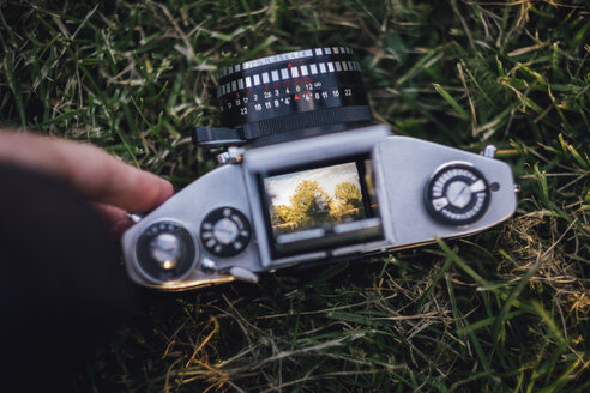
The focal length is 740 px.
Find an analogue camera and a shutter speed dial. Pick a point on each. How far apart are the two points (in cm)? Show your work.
Analogue camera: at (309, 180), depth: about 28.4 cm
Shutter speed dial: at (457, 194), depth: about 27.6 cm
Gap across the image: about 5.5 cm
Depth gap = 28.4 - 27.6 = 0.8 cm
Straight-line distance = sqrt(gap across the image^2 + depth gap^2) = sqrt(5.5^2 + 0.8^2) = 5.6 cm
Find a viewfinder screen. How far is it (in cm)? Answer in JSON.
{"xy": [314, 198], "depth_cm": 28.6}
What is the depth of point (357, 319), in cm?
31.7
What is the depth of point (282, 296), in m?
0.33
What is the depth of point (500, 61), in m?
0.35
